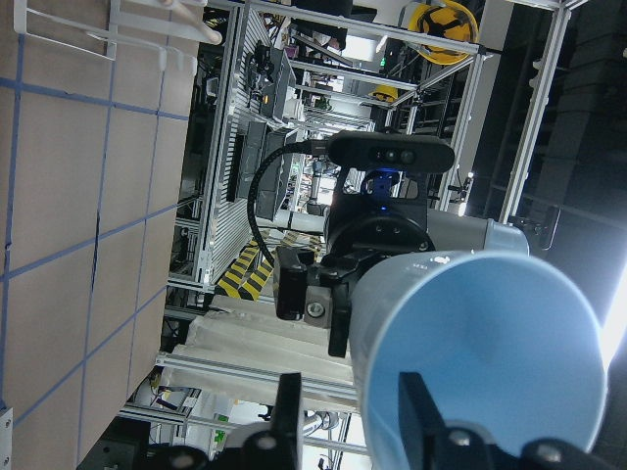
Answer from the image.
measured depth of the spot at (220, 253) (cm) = 214.9
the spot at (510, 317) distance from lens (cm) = 17.6
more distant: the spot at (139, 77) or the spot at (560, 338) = spot at (139, 77)
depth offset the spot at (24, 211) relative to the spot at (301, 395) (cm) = 45.7
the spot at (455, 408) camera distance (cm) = 18.7
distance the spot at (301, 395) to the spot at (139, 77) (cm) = 88.5
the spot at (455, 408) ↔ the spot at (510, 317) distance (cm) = 4.5
